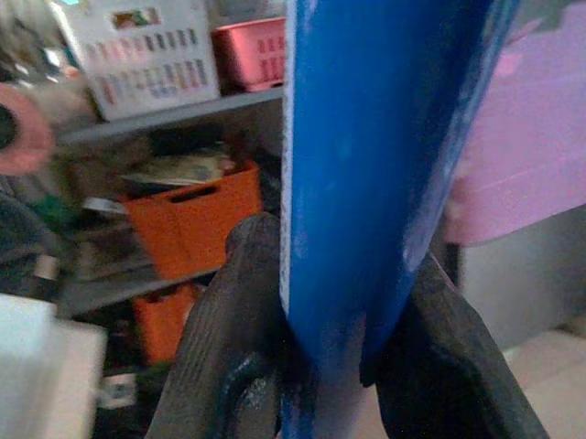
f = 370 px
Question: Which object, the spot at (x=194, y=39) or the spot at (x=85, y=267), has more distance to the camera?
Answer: the spot at (x=85, y=267)

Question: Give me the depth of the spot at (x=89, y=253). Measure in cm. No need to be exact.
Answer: approx. 88 cm

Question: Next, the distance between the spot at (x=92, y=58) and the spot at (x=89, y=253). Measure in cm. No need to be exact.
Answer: approx. 46 cm

